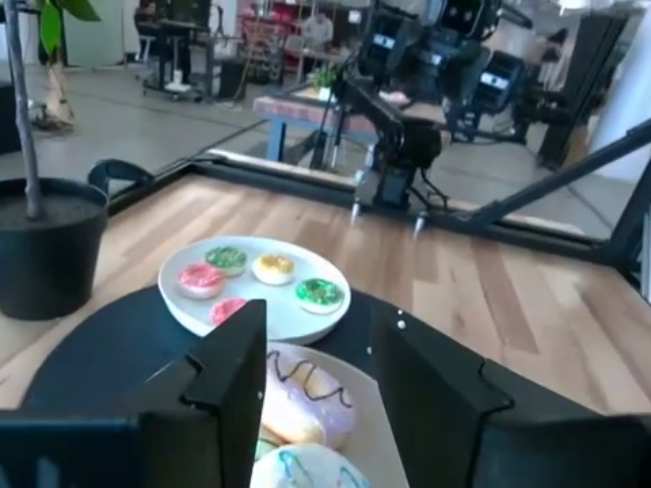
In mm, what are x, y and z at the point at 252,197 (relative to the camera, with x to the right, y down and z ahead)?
(-127, -81, 752)

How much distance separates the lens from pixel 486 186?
3660mm

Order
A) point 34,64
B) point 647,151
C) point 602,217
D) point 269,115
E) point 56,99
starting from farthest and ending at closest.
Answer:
1. point 34,64
2. point 56,99
3. point 602,217
4. point 269,115
5. point 647,151

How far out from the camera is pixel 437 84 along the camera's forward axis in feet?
1.785

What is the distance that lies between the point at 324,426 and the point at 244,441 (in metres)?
0.204

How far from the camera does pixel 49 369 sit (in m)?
0.315

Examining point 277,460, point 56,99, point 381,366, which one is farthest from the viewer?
point 56,99

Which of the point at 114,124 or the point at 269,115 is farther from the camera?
the point at 114,124

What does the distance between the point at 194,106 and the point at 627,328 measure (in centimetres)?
555.5

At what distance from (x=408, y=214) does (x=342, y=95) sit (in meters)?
0.278

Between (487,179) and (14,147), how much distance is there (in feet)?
12.402

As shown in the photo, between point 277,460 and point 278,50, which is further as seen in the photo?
point 278,50

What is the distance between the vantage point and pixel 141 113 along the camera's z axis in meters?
4.607

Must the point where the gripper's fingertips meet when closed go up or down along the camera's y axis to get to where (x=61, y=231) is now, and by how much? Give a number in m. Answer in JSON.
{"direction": "up", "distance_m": 0.030}

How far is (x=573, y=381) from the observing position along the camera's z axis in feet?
1.447

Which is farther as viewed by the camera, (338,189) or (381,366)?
(338,189)

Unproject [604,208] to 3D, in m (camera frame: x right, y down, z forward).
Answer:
(2.197, -0.284, 3.657)

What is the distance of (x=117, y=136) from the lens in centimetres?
374.3

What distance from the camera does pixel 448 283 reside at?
584 millimetres

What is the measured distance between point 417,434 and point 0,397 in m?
0.328

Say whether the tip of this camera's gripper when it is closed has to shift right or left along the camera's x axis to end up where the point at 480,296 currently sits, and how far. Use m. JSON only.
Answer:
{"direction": "right", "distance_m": 0.193}

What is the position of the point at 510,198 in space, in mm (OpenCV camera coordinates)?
(298, -74, 739)

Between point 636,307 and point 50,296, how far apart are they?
71.0 cm

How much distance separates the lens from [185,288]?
0.426 metres

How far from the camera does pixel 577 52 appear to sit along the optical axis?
3.087m

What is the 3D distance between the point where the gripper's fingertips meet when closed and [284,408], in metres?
0.169

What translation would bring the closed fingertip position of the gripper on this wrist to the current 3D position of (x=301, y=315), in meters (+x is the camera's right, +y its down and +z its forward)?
(-0.025, 0.051, 0.329)
